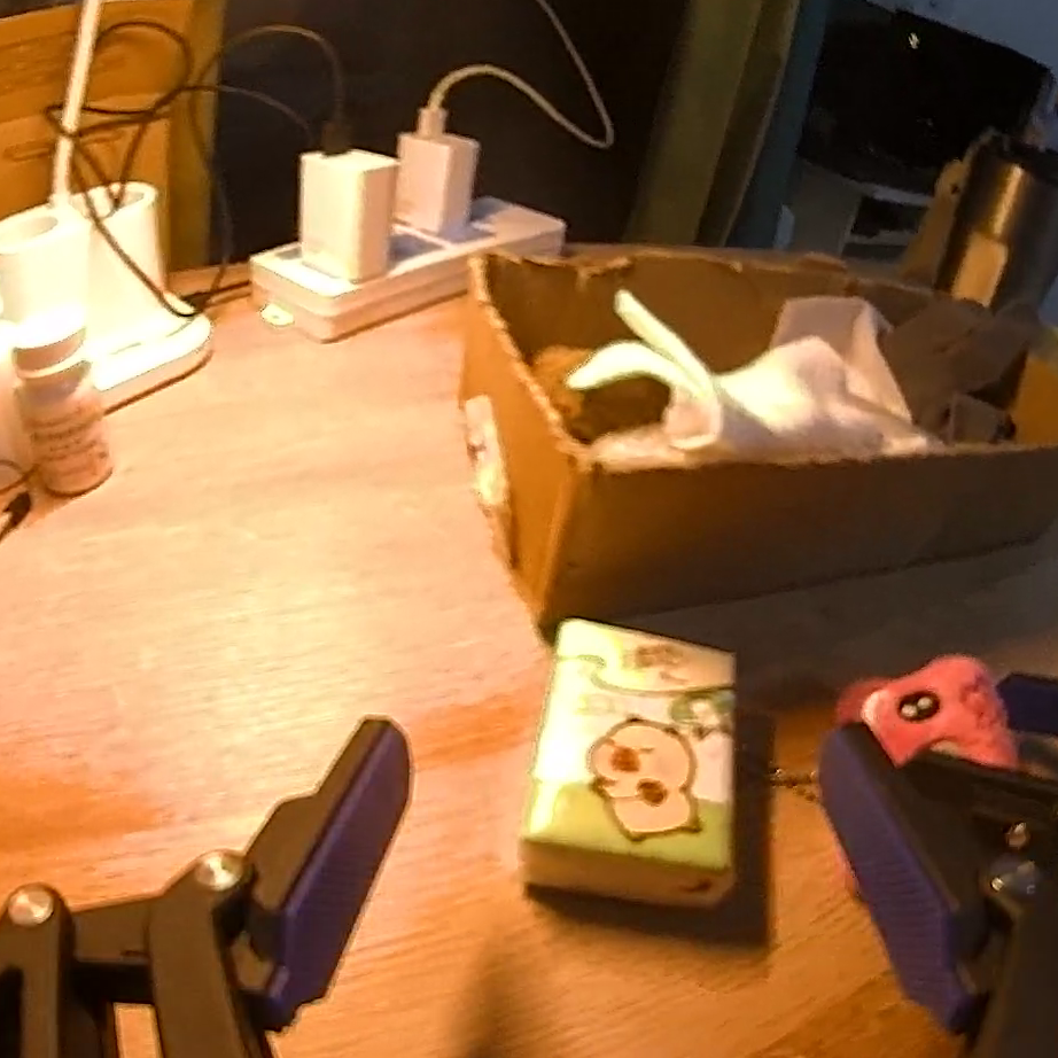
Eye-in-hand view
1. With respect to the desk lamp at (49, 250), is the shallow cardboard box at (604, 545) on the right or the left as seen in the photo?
right
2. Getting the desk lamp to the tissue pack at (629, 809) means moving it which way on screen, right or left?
right
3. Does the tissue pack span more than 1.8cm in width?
yes
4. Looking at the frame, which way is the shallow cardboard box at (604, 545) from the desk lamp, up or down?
down
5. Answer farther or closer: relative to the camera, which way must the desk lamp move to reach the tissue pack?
closer
